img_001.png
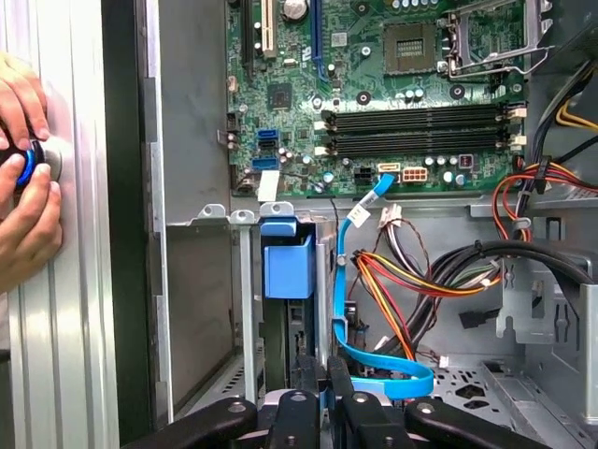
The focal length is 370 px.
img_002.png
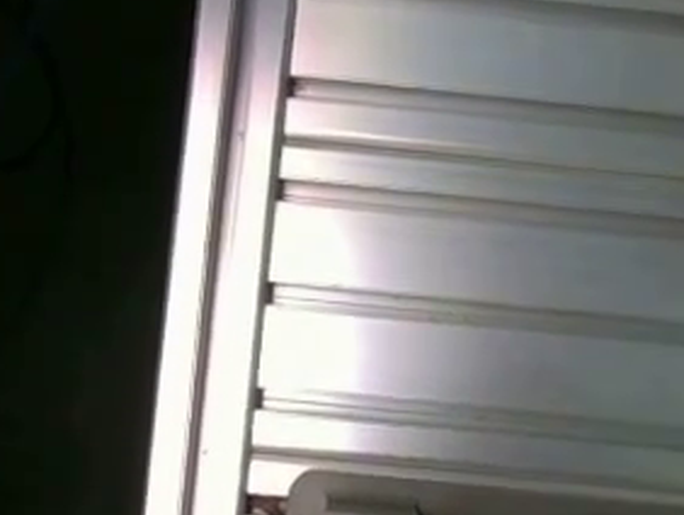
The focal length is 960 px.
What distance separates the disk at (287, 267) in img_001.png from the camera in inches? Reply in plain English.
I'd say 7.2 inches.

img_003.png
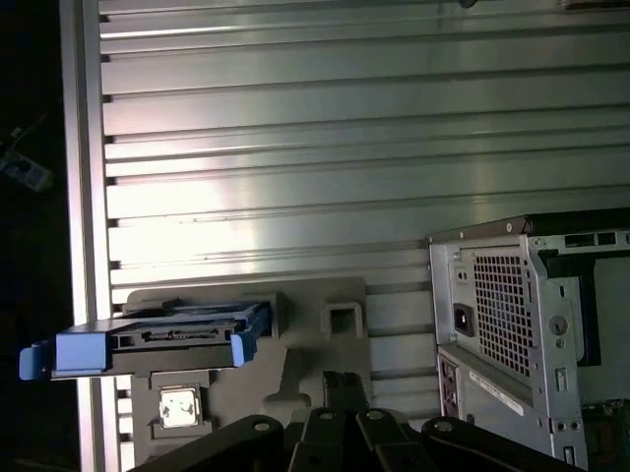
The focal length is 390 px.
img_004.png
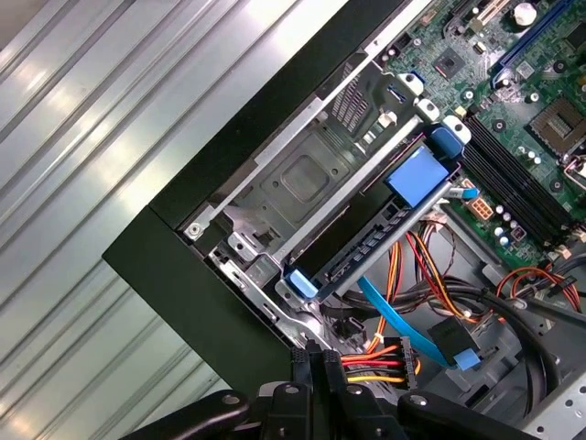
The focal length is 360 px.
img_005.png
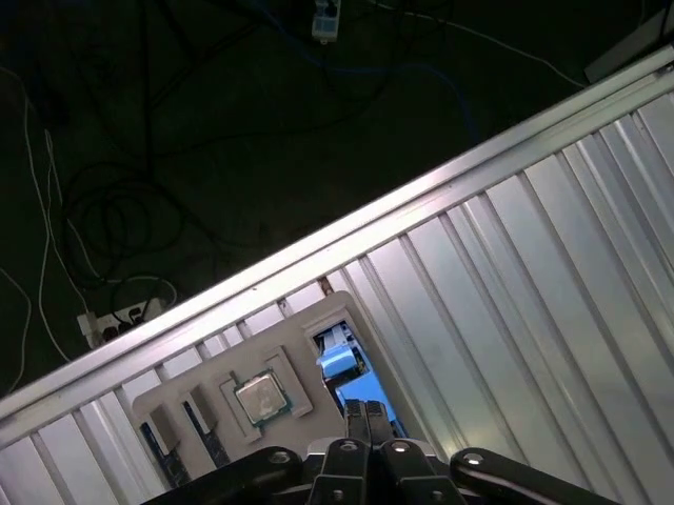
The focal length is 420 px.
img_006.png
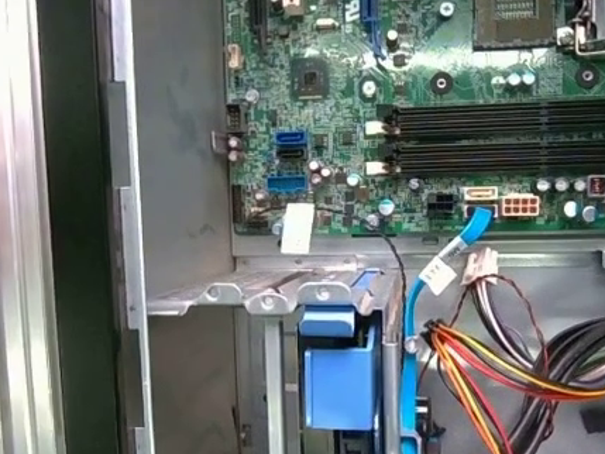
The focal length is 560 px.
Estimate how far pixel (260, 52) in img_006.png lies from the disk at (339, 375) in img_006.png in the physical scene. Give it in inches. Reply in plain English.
Approximately 8.2 inches.

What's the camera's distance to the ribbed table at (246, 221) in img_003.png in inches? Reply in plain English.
Estimated at 14.4 inches.

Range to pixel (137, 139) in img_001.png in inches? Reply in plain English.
Around 7.0 inches.

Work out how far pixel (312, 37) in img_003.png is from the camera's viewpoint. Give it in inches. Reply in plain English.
14.7 inches.

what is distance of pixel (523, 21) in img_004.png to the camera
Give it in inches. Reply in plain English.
12.4 inches, roughly.

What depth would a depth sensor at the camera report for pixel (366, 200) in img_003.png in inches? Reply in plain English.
Somewhere near 14.5 inches.

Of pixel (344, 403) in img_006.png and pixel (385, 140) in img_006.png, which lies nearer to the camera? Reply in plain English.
Pixel (344, 403) in img_006.png is in front.

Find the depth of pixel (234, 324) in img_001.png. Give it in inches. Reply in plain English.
13.7 inches.

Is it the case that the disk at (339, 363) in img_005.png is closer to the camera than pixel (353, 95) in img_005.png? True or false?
True

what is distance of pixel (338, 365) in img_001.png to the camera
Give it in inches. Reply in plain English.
5.8 inches, roughly.

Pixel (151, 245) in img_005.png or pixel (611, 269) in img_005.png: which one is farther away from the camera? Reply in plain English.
Pixel (151, 245) in img_005.png, by depth.

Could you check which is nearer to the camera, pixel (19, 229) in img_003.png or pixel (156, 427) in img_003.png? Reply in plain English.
Pixel (156, 427) in img_003.png is in front.

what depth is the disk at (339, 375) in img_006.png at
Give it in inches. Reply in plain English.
It's 6.9 inches away.

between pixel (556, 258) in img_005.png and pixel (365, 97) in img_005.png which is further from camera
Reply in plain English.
Pixel (365, 97) in img_005.png is the more distant one.

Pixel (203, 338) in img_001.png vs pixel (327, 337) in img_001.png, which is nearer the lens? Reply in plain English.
Going with pixel (327, 337) in img_001.png.

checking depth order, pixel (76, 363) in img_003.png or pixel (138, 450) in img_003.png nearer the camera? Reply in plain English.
Pixel (76, 363) in img_003.png is the nearer one.

